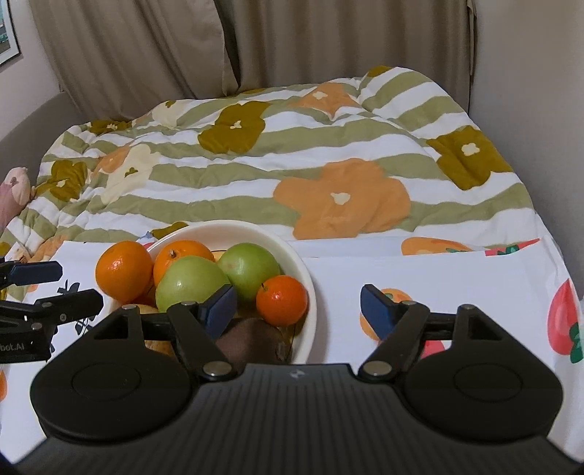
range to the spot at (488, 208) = 44.0 centimeters
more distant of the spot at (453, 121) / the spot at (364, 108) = the spot at (364, 108)
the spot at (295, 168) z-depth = 65.1 centimeters
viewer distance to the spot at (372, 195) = 53.9 centimeters
